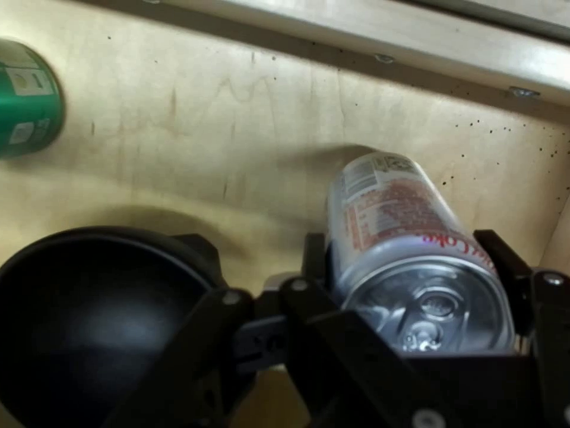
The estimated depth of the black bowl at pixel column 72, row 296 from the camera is 223 millimeters.
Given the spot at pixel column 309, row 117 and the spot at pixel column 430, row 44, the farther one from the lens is the spot at pixel column 309, row 117.
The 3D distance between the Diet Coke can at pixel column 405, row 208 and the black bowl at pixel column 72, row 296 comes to 169 millimeters.
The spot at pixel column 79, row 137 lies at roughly 235 millimeters from the camera.
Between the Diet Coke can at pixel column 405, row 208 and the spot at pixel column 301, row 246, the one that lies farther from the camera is the spot at pixel column 301, row 246.
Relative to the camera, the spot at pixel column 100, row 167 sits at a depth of 239 millimeters.
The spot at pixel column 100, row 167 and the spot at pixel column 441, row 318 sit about 190 millimeters from each other.
